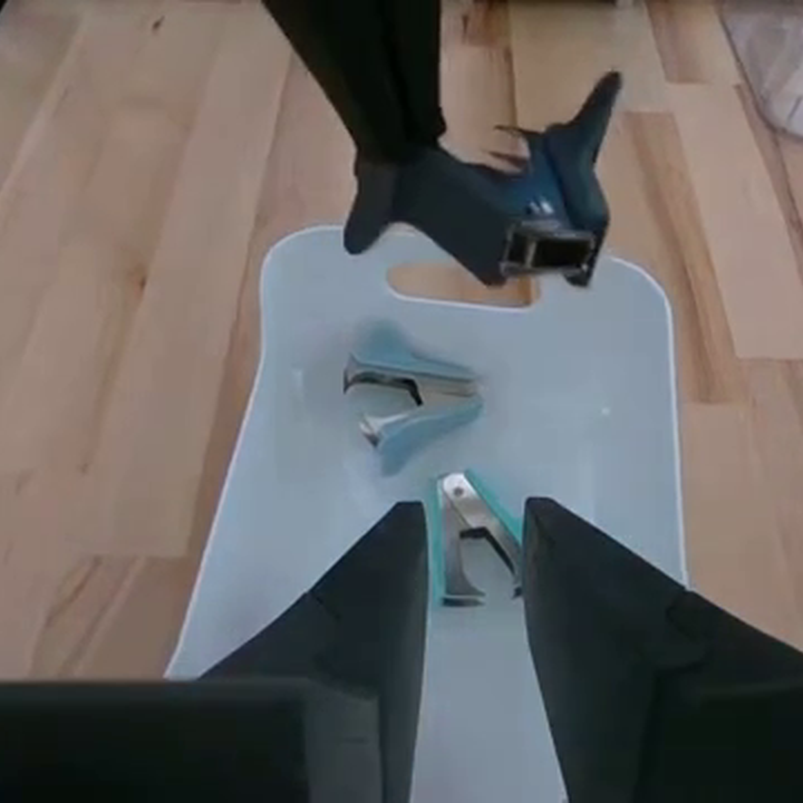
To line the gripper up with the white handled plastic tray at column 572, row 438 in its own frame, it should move 0.056 metres right and 0.061 metres down.
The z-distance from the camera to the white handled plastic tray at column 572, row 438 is 0.297 metres.
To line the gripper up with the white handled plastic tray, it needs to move 0.056 metres right.
